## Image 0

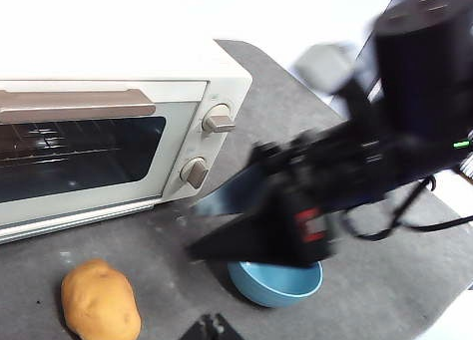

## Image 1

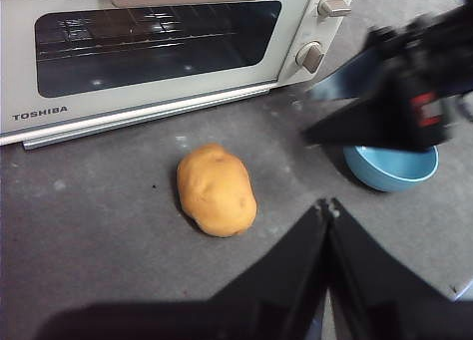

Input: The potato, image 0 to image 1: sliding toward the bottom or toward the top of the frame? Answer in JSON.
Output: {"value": "toward the top"}
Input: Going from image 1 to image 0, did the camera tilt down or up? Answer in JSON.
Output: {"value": "up"}
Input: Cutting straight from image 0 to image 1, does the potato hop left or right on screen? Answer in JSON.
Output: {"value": "right"}
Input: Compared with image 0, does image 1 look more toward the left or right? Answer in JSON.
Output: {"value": "left"}
